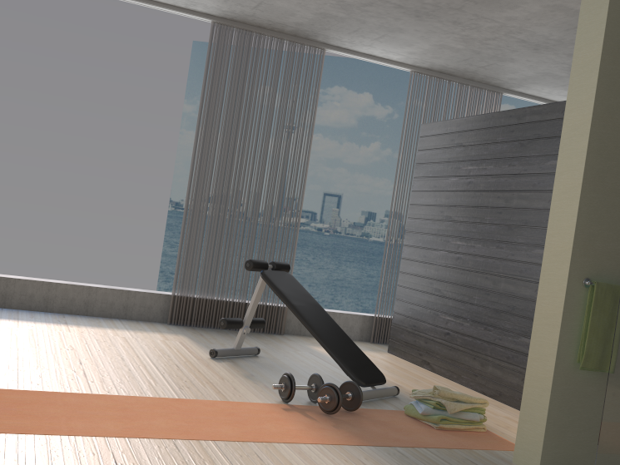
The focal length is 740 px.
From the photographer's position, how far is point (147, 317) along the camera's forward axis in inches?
258

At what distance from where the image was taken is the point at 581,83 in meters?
3.64

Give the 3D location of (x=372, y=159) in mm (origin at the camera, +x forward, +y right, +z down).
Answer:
(36133, 3051, -3579)

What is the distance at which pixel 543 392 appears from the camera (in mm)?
3582

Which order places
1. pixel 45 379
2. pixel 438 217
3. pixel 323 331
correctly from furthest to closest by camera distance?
pixel 438 217 → pixel 323 331 → pixel 45 379

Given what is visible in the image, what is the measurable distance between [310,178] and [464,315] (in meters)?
31.0

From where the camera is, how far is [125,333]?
5764 mm

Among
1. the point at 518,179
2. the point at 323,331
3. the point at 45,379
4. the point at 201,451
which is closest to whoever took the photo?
the point at 201,451

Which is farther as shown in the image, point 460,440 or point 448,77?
point 448,77

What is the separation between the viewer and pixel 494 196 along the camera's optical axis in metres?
5.65

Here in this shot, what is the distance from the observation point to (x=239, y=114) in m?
6.72

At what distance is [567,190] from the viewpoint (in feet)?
11.9

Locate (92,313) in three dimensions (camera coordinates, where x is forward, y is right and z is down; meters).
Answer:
(6.39, -1.89, 0.70)

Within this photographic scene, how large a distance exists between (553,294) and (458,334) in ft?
7.46

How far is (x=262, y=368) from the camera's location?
5211 millimetres

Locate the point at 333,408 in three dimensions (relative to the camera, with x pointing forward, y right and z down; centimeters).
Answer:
(407, 13, 97)

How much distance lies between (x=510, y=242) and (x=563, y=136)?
180 cm

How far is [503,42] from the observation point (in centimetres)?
604

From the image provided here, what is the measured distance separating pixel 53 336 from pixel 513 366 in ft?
10.7

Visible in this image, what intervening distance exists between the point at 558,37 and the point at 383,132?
30616 millimetres

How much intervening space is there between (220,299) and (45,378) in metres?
2.82

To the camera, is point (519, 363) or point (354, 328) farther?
point (354, 328)

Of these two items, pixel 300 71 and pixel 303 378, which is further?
pixel 300 71
